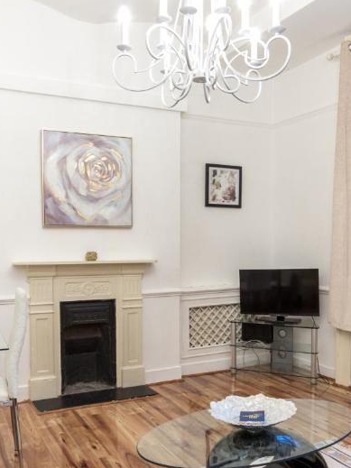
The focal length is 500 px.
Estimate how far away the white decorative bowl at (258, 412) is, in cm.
229.1
